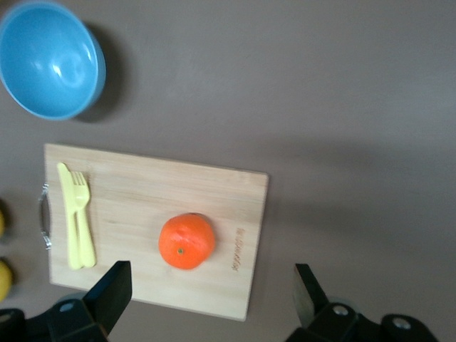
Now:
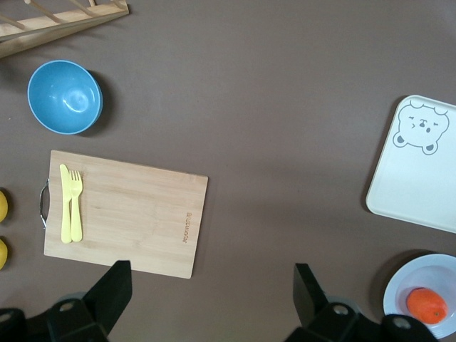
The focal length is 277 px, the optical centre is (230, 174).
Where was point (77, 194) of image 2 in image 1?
[83, 205]
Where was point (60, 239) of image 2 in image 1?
[69, 264]
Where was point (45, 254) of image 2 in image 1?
[53, 280]
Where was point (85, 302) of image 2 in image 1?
on the gripper
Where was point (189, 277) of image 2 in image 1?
[243, 318]
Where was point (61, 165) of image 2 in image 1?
[60, 164]
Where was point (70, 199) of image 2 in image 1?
[75, 211]
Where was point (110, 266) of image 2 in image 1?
[134, 299]
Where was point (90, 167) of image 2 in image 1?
[98, 165]
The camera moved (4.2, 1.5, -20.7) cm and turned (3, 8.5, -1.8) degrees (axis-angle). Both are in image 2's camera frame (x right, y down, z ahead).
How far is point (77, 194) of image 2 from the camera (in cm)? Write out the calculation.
Match in image 1: (83, 205)
Lens distortion: small
Corrected for the turn = (83, 205) rotated by (-3, -8.5, 1.8) degrees = (23, 218)
Parallax in x = 23 - 77 = -54 px
Pixels from centre = 23 - 230 = -207 px
Depth = (focal length * move right - pixels from centre * move ahead) / parallax = (277 * 4.2 - (-207) * (-20.7)) / (-54) = (1163.4 - 4284.9) / (-54) = -3121.5 / (-54) = 57.8 cm
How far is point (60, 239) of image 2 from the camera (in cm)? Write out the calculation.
Match in image 1: (69, 264)
Lens distortion: small
Corrected for the turn = (69, 264) rotated by (-3, -8.5, 1.8) degrees = (1, 285)
Parallax in x = 1 - 60 = -59 px
Pixels from centre = 1 - 230 = -229 px
Depth = (focal length * move right - pixels from centre * move ahead) / parallax = (277 * 4.2 - (-229) * (-20.7)) / (-59) = (1163.4 - 4740.3) / (-59) = -3576.9 / (-59) = 60.6 cm
